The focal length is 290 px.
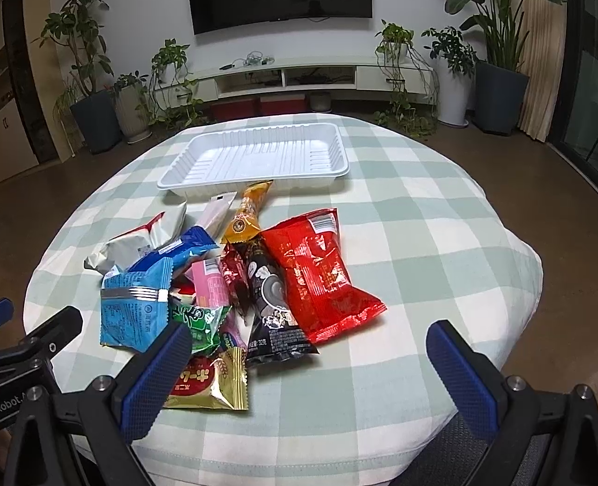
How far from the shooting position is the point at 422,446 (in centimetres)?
14.4

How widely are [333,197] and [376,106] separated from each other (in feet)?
7.088

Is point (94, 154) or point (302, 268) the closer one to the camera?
point (302, 268)

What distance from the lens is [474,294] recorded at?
233 mm

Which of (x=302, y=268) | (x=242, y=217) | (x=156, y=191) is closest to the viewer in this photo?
(x=302, y=268)

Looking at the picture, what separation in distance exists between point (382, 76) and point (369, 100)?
0.328 metres

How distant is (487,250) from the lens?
0.894 ft

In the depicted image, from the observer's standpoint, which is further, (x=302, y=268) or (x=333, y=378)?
(x=302, y=268)

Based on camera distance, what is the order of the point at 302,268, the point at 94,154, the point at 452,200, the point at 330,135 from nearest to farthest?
the point at 302,268, the point at 452,200, the point at 330,135, the point at 94,154

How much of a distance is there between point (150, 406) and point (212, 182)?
339 mm

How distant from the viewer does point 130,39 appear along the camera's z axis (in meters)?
1.694

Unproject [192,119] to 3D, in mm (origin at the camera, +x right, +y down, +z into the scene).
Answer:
(-877, -1008, 2067)

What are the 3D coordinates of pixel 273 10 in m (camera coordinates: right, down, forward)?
(-0.211, -1.772, 1.637)

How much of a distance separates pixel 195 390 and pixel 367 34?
251.3 centimetres

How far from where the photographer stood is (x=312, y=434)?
0.531ft

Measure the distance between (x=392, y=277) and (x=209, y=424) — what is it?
204 mm

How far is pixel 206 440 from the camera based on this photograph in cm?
15.9

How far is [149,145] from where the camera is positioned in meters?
2.056

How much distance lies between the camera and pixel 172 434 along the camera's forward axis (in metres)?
0.161

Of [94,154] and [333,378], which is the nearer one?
[333,378]

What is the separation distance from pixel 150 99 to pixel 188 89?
392 mm

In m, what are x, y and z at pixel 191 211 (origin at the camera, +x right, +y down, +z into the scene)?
(-0.145, -0.042, 0.366)

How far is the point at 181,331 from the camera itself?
0.095 metres
